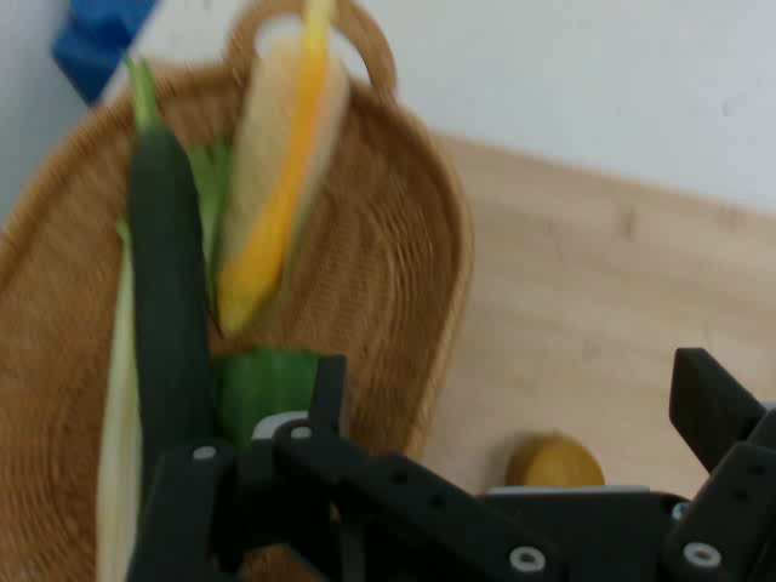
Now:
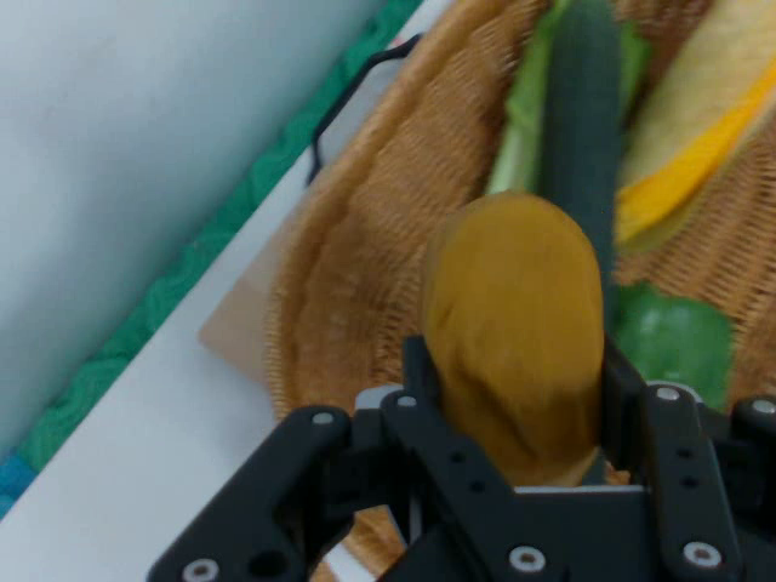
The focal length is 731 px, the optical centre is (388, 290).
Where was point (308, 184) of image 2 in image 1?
out of view
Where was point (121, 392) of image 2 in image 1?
out of view
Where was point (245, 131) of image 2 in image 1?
out of view
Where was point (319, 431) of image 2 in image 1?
on the gripper
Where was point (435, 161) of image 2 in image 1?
[72, 287]
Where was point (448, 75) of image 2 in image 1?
[57, 212]
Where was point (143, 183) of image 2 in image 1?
out of view
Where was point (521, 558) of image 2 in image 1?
on the gripper
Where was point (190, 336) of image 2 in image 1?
out of view
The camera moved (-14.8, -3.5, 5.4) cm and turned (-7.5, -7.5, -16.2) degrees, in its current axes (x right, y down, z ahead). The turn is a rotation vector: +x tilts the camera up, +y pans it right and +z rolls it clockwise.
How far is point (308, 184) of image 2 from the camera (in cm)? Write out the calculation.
Same point in image 1: out of view, so can't triangulate
Estimated depth ≈ 46.0 cm
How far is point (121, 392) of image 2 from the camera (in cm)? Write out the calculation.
Same point in image 1: out of view, so can't triangulate
Estimated depth ≈ 42.6 cm
